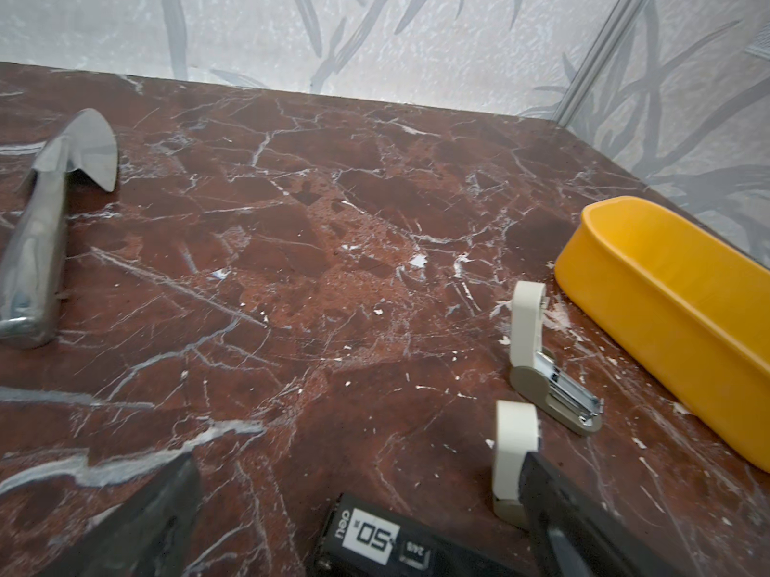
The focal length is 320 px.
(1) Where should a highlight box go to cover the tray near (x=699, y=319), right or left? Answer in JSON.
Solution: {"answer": "right"}
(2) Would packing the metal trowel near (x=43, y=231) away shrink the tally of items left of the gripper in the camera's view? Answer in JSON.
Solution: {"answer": "yes"}
